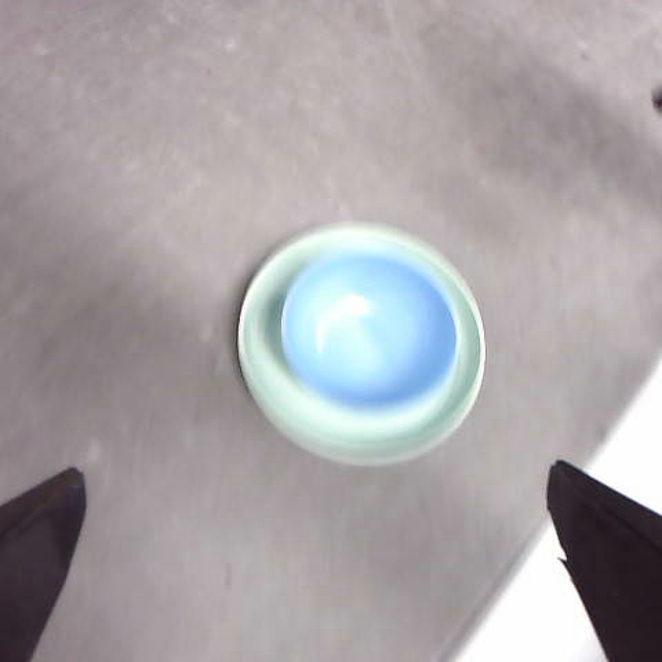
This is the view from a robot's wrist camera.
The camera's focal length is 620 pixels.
Measured in real life, the longer item of the blue bowl at <368, 327> and the green plate at <350, 435> is the green plate.
For the blue bowl at <368, 327> versus the green plate at <350, 435> in the camera frame, the vertical direction is up.
